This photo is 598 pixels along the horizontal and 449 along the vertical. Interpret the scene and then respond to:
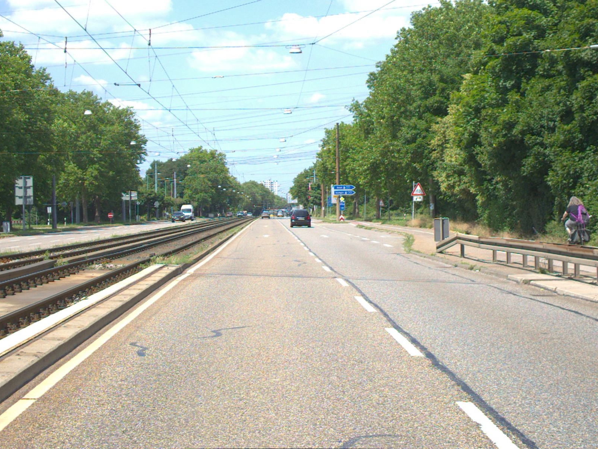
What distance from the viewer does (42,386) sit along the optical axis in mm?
10403

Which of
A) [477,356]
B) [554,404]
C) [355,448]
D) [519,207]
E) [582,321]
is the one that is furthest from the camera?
[519,207]

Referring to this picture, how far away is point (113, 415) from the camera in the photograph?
903 centimetres

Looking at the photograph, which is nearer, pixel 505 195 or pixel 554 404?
pixel 554 404

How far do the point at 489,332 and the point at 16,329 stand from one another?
5509 mm

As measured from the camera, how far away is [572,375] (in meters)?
11.4

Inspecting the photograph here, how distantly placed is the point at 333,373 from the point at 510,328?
4845mm

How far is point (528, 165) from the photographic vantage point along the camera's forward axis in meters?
46.8

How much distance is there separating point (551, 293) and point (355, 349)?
9.61m

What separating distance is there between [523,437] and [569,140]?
34.6 meters

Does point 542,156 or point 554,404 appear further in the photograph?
point 542,156

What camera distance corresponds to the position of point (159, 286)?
21562 mm

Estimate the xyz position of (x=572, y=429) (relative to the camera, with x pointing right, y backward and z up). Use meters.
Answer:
(1.85, -8.72, -1.38)

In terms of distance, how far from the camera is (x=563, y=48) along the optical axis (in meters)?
45.2

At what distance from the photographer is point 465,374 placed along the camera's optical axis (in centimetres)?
1139

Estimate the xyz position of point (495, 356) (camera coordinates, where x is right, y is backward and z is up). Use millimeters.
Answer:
(1971, -12868, -1309)

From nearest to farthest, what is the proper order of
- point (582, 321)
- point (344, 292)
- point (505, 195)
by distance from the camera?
point (582, 321) → point (344, 292) → point (505, 195)

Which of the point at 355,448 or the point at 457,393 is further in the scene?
the point at 457,393

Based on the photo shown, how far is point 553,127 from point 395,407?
36.4m

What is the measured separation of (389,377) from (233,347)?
8.75 feet

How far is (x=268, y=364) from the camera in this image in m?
11.9

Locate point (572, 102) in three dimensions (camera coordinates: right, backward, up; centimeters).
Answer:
(903, -4252, 401)

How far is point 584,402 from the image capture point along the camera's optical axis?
9.90 meters
